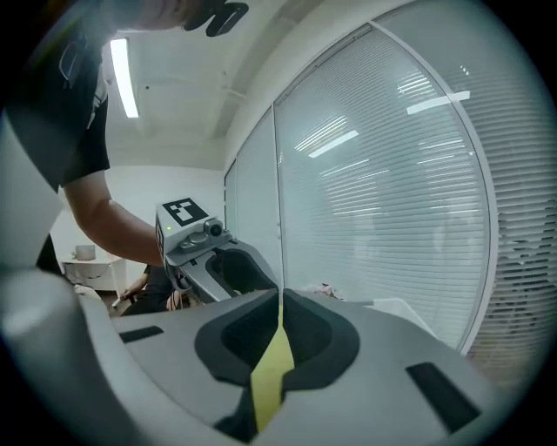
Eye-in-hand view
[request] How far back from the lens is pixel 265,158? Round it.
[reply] Around 115 centimetres.
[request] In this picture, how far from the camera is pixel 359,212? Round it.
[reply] It's about 52 centimetres away.
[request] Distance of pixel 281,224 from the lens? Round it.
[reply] It's roughly 96 centimetres from the lens.
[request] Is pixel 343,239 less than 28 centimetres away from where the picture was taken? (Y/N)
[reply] N
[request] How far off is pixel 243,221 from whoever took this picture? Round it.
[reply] Somewhere near 163 centimetres.
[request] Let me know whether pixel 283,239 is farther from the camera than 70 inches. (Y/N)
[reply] N
